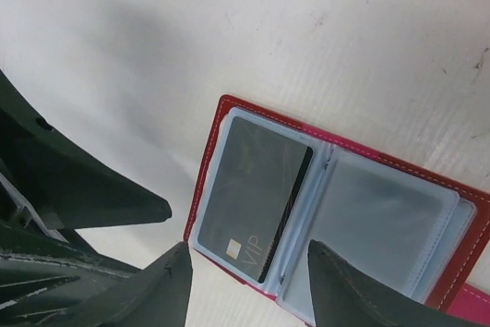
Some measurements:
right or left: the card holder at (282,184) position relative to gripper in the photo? right
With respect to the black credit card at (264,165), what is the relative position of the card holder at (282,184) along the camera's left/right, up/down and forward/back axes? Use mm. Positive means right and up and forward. (10, -11, -5)
